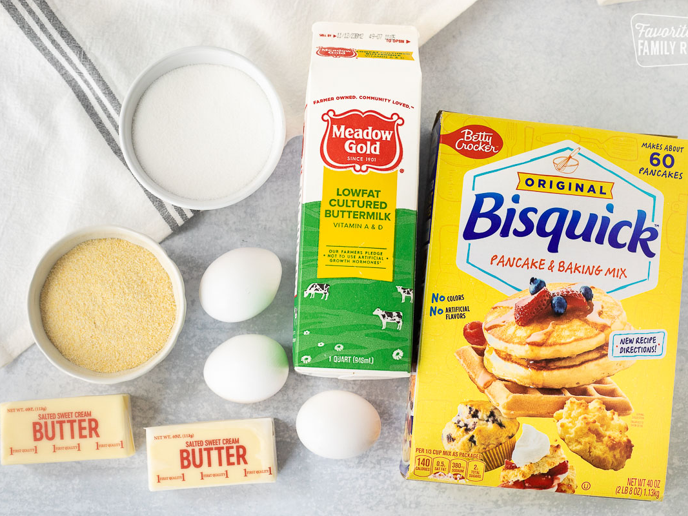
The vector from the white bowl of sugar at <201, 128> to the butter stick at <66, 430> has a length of 21.5 cm.
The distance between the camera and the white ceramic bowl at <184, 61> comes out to 44.9 cm.
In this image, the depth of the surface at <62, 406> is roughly 45.9 cm.
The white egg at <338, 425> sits 44.6 cm from the camera.
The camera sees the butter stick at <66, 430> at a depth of 46.0 cm.
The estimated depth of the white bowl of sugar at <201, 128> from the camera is 44.3 cm.
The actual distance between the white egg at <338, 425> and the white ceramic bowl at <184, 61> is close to 24.9 cm.
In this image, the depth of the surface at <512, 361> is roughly 43.8 cm.
